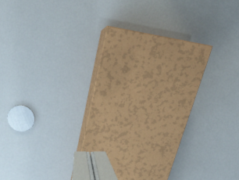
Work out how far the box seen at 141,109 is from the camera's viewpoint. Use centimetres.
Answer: approximately 17.2 centimetres
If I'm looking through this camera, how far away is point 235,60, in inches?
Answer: approximately 8.6 inches
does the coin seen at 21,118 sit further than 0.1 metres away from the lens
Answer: yep
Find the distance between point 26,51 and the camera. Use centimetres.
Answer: approximately 17.4 centimetres
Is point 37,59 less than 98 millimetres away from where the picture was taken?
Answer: nope
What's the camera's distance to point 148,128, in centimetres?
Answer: approximately 17.7 centimetres
